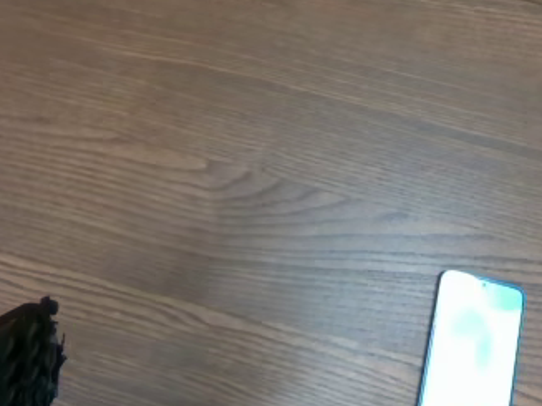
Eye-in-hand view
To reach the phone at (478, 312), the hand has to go right.
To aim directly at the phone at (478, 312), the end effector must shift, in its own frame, down.
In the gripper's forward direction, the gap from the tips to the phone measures 28.1 centimeters.
